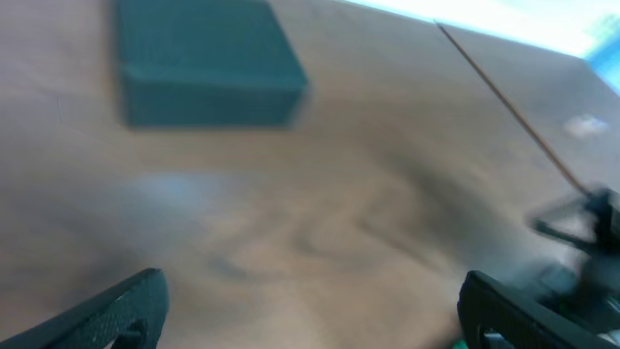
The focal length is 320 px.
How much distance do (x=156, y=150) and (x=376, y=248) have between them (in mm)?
282

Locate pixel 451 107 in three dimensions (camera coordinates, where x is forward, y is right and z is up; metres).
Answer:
(0.716, 0.319, 0.151)

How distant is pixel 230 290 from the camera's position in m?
0.297

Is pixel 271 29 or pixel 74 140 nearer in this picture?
pixel 74 140

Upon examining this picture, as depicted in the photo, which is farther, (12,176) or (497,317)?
(12,176)

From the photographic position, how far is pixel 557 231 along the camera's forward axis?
1.035ft

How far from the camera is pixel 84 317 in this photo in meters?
0.064

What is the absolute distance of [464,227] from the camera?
501mm

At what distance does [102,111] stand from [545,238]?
2.412 feet

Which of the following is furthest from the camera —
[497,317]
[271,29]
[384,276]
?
[271,29]

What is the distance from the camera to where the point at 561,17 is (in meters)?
1.341

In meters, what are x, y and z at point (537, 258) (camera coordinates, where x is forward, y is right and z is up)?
(0.544, 0.394, -0.144)

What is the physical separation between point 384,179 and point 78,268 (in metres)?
0.381

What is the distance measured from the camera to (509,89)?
3.156ft

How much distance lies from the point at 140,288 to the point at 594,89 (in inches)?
80.78

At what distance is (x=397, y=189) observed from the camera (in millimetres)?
481

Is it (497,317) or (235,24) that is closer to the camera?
(497,317)

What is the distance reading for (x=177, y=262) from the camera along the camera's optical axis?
0.290m

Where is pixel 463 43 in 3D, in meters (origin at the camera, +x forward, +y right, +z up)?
(1.012, 0.491, 0.418)

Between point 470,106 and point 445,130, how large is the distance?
17.9 centimetres

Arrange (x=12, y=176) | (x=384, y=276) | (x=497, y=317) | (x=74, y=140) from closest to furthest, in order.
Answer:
(x=497, y=317) → (x=12, y=176) → (x=74, y=140) → (x=384, y=276)

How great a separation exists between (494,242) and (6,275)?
0.597 m

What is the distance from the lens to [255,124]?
415 millimetres
